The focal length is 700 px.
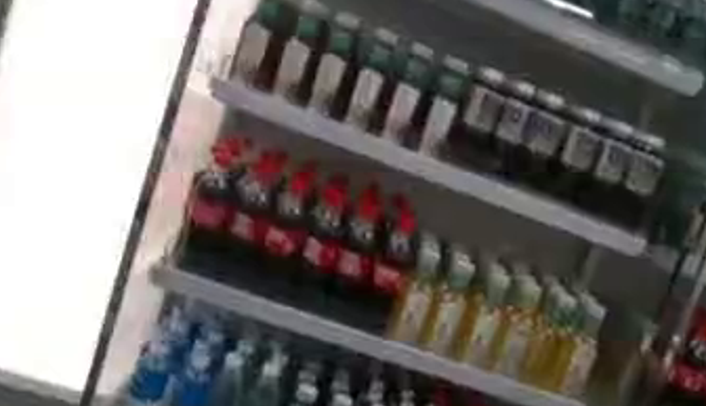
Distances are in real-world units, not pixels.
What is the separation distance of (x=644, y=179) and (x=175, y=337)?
3.296 ft

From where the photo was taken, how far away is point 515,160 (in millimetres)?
1368

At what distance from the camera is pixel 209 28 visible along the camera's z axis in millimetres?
1452

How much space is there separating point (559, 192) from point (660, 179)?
0.211m

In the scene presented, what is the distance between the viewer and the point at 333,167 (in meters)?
1.597

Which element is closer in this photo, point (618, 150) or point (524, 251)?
point (618, 150)

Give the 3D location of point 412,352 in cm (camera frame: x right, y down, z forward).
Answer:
(11.9, 28.9, 132.3)

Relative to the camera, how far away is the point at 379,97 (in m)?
1.348

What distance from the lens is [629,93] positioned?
4.856ft

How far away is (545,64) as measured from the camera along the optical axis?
151.3 cm

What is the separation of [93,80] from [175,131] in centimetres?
81.3

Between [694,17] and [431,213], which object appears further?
[431,213]

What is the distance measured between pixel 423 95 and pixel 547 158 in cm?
27.2

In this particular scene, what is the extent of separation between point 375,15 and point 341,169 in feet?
1.127

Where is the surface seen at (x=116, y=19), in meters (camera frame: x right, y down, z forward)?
(-0.590, -0.460, 1.920)

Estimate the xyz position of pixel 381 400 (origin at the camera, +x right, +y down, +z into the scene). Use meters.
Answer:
(0.062, 0.413, 1.427)

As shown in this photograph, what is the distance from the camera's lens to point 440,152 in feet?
4.442

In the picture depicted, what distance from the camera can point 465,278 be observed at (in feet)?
4.398

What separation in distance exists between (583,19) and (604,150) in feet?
0.839

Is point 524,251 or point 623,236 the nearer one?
point 623,236

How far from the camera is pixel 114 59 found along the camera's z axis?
1.929 meters
